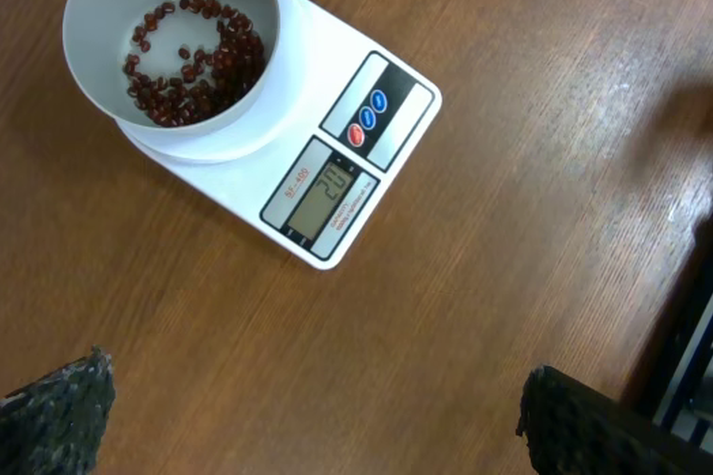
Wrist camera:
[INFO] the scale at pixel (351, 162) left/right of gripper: right
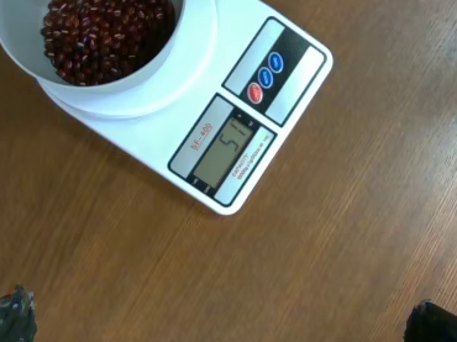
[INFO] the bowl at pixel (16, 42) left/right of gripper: left
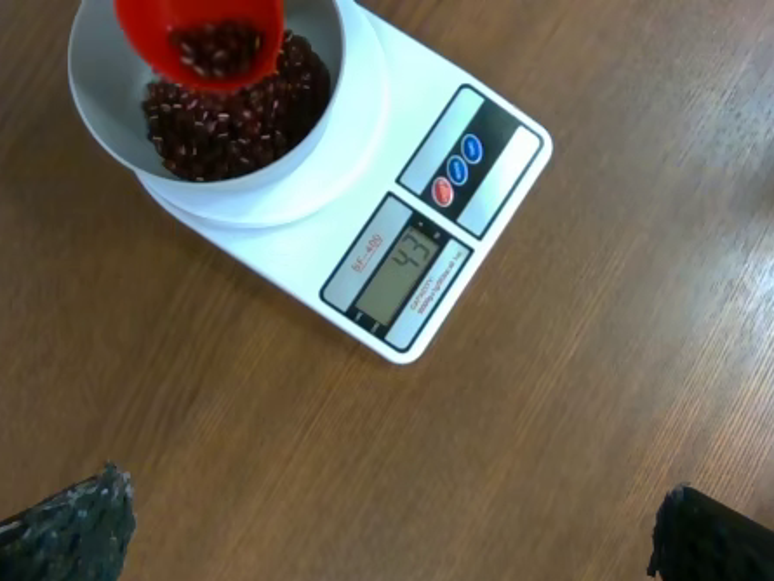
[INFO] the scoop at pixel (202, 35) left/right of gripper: left
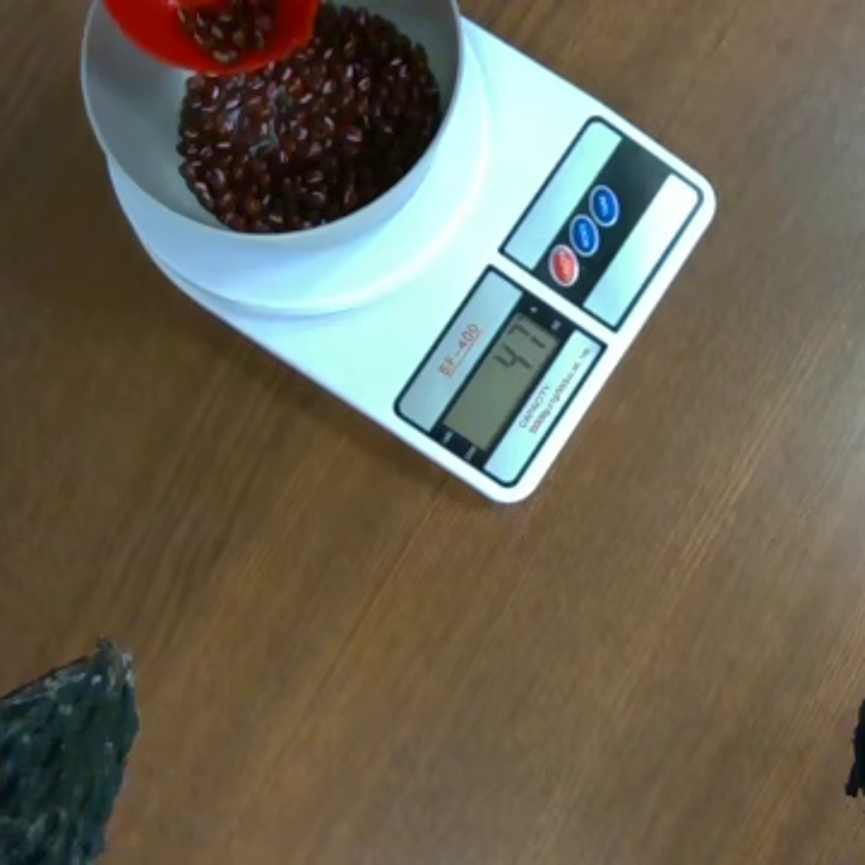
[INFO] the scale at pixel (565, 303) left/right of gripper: right
